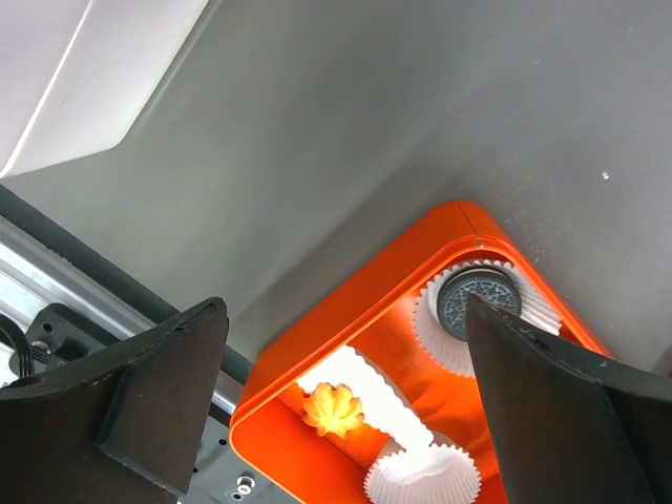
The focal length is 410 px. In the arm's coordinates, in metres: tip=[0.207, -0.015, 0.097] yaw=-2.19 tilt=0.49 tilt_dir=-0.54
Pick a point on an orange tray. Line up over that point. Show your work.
Orange tray: pixel (315, 347)
Spot straight below the gripper: (352, 229)
Gap right in the picture ~ -0.016 m
Gap up in the picture ~ -0.046 m
Picture right, in the arm's axes = (cos(yaw), sin(yaw)) = (cos(-2.19), sin(-2.19)) = (-0.580, -0.814)
Picture up, in the arm's axes = (-sin(yaw), cos(yaw)) = (0.814, -0.580)
Move = gap right * picture right + gap up * picture up = -0.016 * (-0.580, -0.814) + (-0.046) * (0.814, -0.580) = (-0.028, 0.040) m
Target = tip + move = (0.207, -0.015) + (-0.028, 0.040) = (0.179, 0.025) m
Length of the move = sqrt((-0.028)**2 + 0.040**2) = 0.049 m
Lined up to begin with (within 0.02 m)? 0.049 >= 0.02, so no
